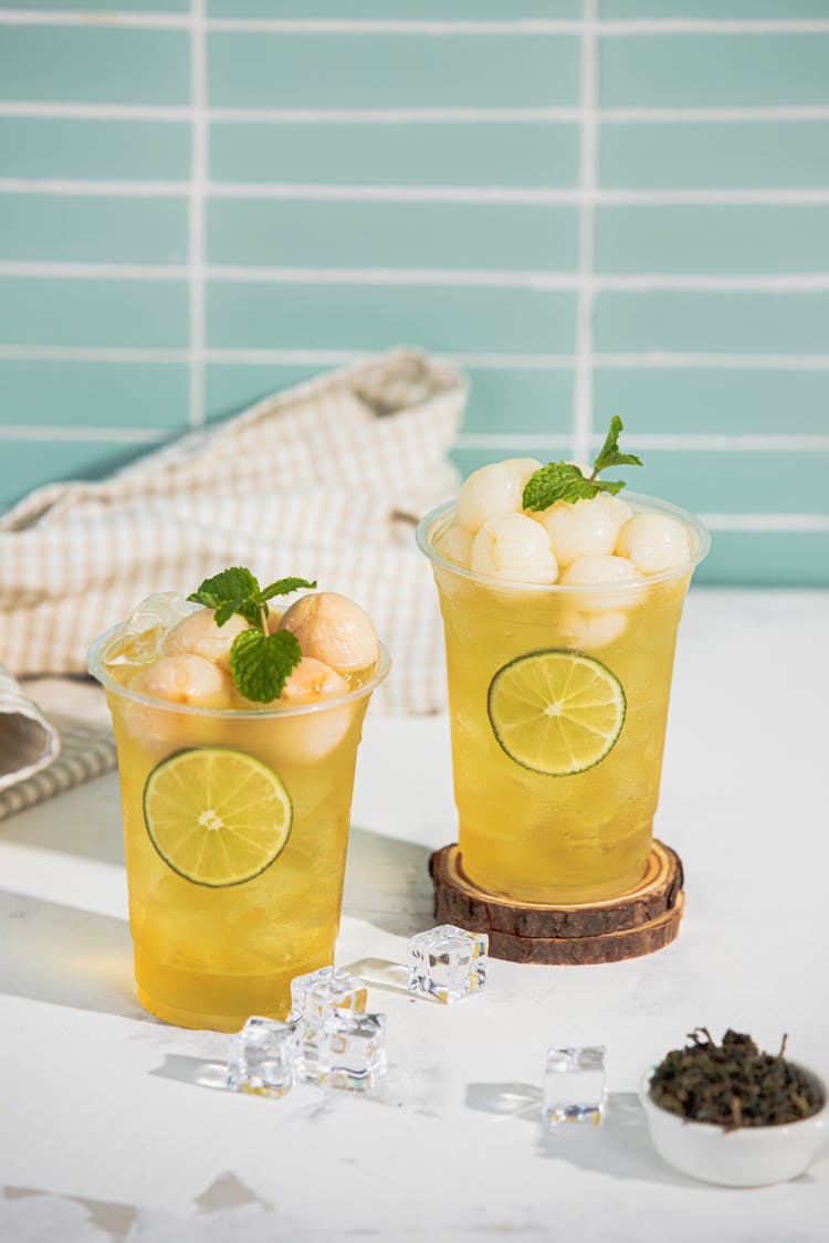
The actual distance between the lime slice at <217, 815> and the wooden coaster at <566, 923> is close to 0.137 m.
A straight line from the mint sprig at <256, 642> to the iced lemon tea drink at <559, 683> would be 0.104 m long.
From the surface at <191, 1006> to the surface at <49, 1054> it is 0.047 m.
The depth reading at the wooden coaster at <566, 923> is 0.853 m.
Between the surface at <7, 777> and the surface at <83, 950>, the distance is 0.094 m.
